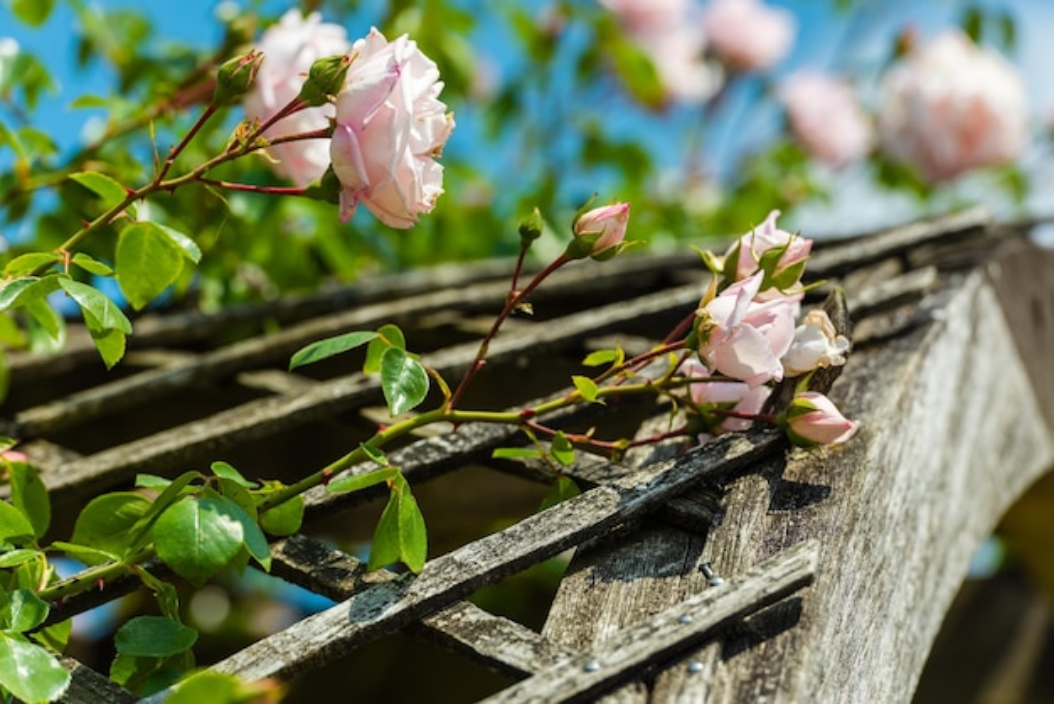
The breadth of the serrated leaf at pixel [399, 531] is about 0.9 inches.
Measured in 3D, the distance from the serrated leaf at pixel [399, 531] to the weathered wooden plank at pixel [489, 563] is 2.1 inches.
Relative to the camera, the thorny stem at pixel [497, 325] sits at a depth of 34.9 inches.
